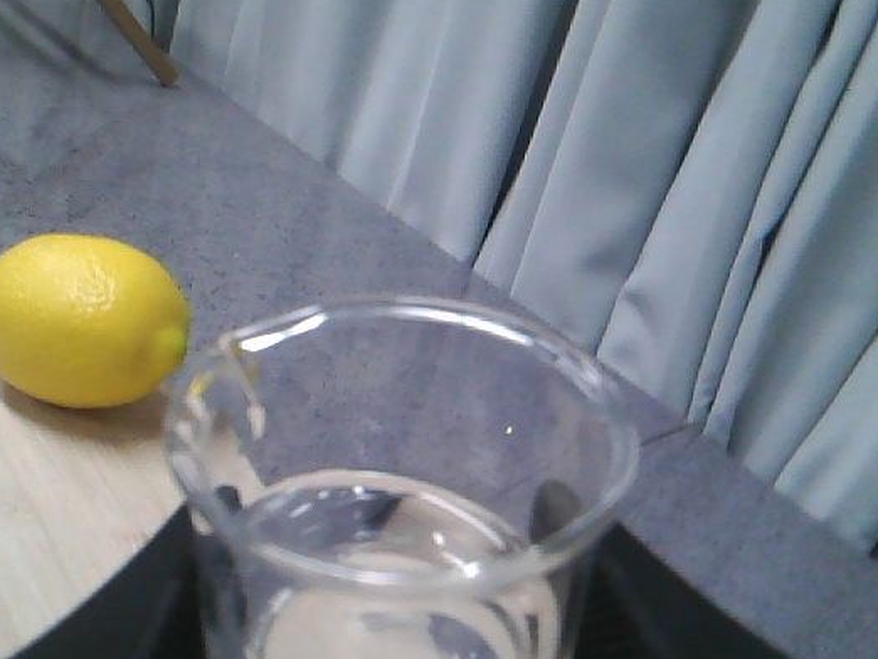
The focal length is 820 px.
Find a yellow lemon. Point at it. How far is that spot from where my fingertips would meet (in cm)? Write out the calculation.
Where the fingertips would meet: pixel (399, 543), depth ≈ 11.7 cm
Yellow lemon: pixel (78, 316), depth ≈ 29.2 cm
Ahead = object depth - fingertip depth = 29.2 - 11.7 = 17.5 cm
Right of the fingertips ≈ -11.2 cm
Down from the fingertips ≈ -3.3 cm
Straight-line distance = √(ahead² + right² + down²) = √(17.5² + (-11.2)² + (-3.3)²) = 21.0 cm
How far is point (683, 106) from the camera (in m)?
0.542
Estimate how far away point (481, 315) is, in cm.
10.5
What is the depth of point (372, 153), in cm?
73.7
